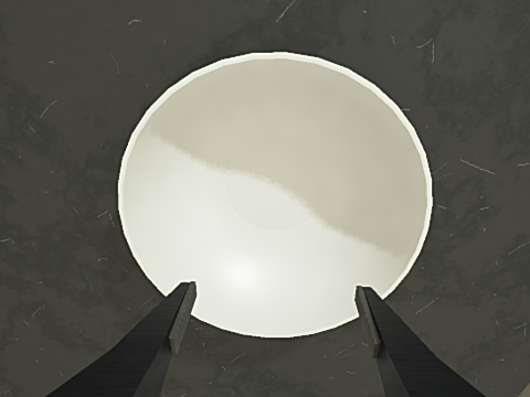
[request] Find the distance between the bowl at (x=275, y=193) and the camera.
[reply] 28.3 centimeters
[request] distance from camera to point (x=481, y=195)?
[reply] 28.0 centimeters
[request] Quick one: depth of point (x=396, y=245)?
[reply] 24.7 centimeters
[request] What's the depth to point (x=472, y=170)?
[reply] 27.2 centimeters
